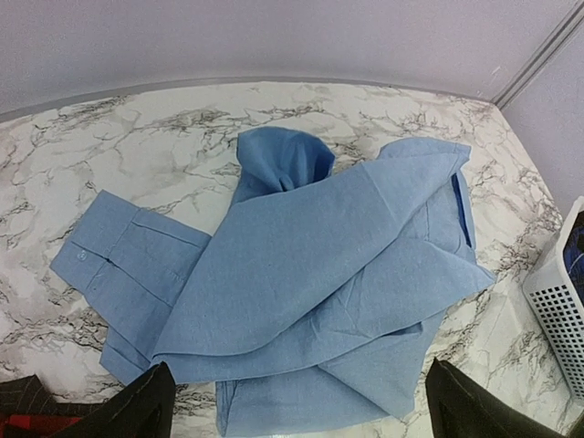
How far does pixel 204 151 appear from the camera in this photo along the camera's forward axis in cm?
35.6

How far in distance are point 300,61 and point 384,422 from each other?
0.510m

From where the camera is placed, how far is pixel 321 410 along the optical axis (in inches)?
10.22

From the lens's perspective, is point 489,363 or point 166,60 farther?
point 166,60

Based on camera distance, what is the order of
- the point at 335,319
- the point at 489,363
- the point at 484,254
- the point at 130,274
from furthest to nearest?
1. the point at 484,254
2. the point at 489,363
3. the point at 130,274
4. the point at 335,319

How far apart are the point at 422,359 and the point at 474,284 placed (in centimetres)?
8.3

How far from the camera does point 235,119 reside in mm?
390

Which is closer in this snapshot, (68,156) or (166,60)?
(68,156)

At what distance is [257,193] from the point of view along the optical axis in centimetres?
33.1

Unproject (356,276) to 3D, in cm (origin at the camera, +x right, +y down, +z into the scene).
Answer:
(4.9, 4.3, 25.2)

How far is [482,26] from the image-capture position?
0.433 metres

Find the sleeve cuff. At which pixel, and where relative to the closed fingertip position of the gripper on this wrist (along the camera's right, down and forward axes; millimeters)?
[96,263], offset (-203, -15, 169)

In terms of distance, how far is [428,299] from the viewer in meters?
0.243

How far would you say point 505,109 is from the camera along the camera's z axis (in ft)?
2.193

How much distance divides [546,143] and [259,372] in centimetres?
80.6

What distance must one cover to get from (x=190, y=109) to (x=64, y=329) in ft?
1.019

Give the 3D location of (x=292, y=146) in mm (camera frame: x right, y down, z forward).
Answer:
(-5, -78, 300)

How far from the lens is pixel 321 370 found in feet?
0.888
